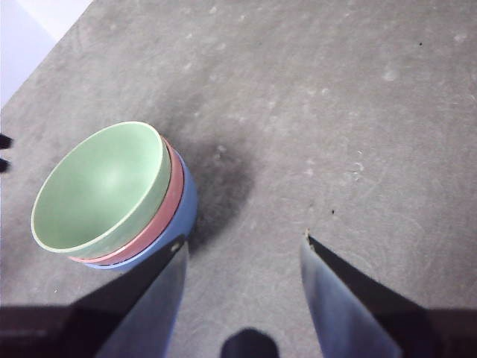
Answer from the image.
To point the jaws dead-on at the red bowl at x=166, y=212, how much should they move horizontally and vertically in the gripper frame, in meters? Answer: Left 0.070 meters; down 0.067 meters
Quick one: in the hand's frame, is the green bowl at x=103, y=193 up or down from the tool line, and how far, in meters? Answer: Down 0.087 meters
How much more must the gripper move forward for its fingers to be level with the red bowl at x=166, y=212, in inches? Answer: 6.2 inches
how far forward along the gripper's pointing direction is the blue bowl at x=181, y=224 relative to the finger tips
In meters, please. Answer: 0.173 meters
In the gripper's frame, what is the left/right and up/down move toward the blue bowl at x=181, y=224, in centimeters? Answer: Left 6.1 centimeters; down 8.8 centimeters
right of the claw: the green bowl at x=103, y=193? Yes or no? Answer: No
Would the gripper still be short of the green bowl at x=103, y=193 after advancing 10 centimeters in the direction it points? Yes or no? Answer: Yes
